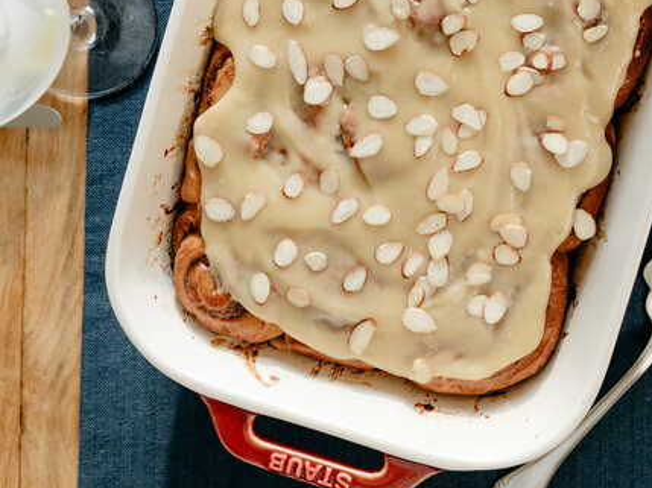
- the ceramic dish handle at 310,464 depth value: 71 cm.
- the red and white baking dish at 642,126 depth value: 75 cm.
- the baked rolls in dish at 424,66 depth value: 74 cm.
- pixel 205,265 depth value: 76 cm.
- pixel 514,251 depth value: 75 cm.
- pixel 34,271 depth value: 80 cm.
